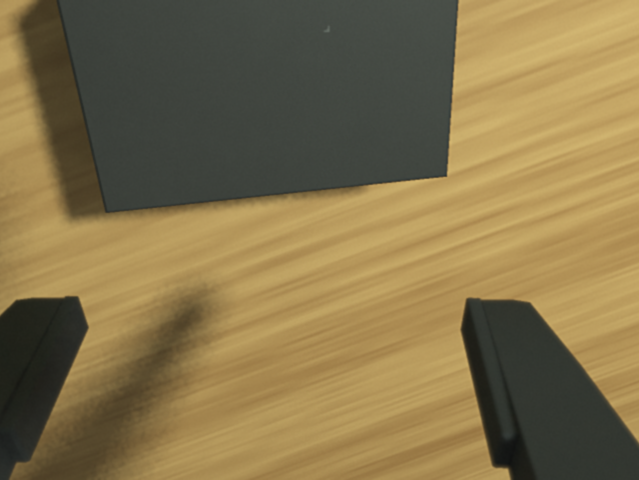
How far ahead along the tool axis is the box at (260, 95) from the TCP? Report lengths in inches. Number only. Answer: 2.7
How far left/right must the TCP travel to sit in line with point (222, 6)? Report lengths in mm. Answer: left: 16
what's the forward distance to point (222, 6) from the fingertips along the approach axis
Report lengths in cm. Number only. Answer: 7.0
